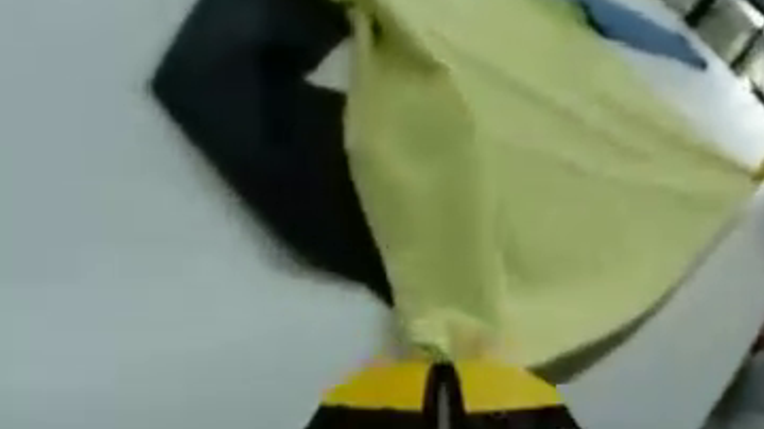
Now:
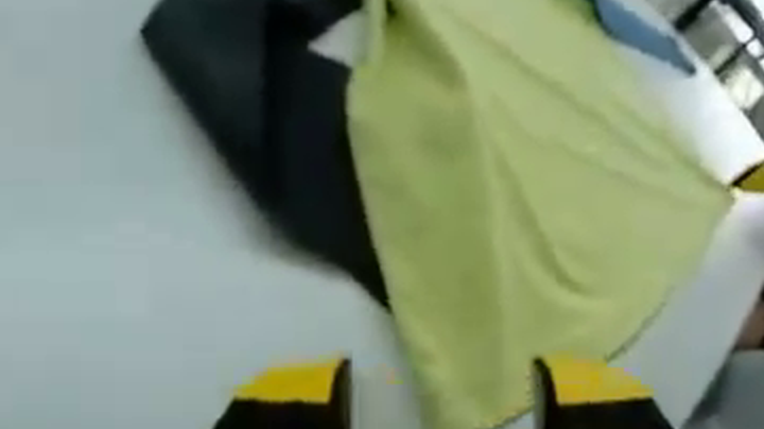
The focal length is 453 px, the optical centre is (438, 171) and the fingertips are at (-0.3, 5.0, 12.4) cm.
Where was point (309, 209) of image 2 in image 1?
[316, 233]
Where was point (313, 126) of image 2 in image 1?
[313, 155]
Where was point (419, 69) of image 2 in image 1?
[409, 90]
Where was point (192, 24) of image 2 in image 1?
[194, 71]
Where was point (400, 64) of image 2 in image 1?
[390, 87]
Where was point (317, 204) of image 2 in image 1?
[324, 228]
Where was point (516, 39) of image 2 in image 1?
[505, 52]
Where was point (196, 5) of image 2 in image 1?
[196, 53]
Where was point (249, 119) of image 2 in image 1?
[253, 154]
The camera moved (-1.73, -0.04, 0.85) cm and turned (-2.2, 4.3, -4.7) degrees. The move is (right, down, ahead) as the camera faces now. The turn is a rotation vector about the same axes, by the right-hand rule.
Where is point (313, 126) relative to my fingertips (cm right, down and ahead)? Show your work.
Match in image 1: (313, 155)
Lens distortion: small
With the camera's turn undone = (313, 155) rotated by (2.2, -4.3, 4.7) degrees = (278, 125)
Shift in x = 278 − 313 = -35 px
Pixels from centre = 278 − 438 = -160 px
Depth = (focal length × move right − pixels from centre × move ahead) / shift = (453 × (-1.73) − (-160) × 0.85) / (-35) = (-783.69 − (-136)) / (-35) = -647.69 / (-35) = 18.5 cm
Right of the camera ≈ -5.3 cm
Down from the camera ≈ -1.9 cm
Offset = (right, down, depth) − fingertips = (-5.3, -1.9, 18.5) − (-0.3, 5.0, 12.4) = (-5.0, -6.9, 6.1) cm
Between the fingers? no
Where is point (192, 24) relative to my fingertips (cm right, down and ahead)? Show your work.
Match in image 1: (194, 71)
Lens distortion: too large to triangulate
Depth ≈ 16.7 cm
Right of the camera ≈ -10.6 cm
Down from the camera ≈ -6.3 cm
Offset = (right, down, depth) − fingertips = (-10.6, -6.3, 16.7) − (-0.3, 5.0, 12.4) = (-10.3, -11.3, 4.3) cm
Between the fingers? no
